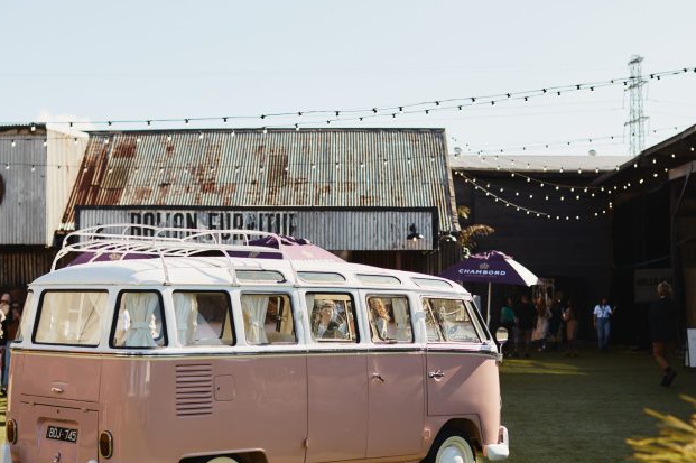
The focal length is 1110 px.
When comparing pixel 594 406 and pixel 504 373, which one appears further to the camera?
pixel 504 373

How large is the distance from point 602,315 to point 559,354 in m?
3.80

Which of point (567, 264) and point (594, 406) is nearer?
point (594, 406)

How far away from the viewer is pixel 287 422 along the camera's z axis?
877cm

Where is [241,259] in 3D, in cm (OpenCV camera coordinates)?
(-87, 23, 904)

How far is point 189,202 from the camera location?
32824mm

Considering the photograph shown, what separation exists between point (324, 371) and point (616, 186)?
31.2 meters

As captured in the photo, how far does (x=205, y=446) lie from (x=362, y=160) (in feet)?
88.4

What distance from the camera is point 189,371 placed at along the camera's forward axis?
8189 millimetres

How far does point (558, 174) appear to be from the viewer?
3990 cm

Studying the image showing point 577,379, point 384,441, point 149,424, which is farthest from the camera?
point 577,379

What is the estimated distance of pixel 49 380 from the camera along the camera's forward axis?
333 inches

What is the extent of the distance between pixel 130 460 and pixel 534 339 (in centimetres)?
3173

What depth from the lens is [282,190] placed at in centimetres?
3355

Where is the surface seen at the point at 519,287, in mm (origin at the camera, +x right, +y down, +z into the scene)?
(6029, 1972, 39153)

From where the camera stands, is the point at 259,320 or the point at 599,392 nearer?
the point at 259,320

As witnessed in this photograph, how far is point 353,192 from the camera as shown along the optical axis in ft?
110

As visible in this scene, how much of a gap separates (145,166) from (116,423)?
2767 cm

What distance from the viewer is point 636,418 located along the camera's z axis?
53.3ft

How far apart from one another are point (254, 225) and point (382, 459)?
20497 mm

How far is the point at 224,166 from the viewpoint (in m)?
34.7

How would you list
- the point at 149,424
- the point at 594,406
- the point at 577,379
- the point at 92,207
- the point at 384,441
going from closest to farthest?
the point at 149,424, the point at 384,441, the point at 594,406, the point at 577,379, the point at 92,207

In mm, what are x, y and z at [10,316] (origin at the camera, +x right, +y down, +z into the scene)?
(-6216, 1569, 20414)
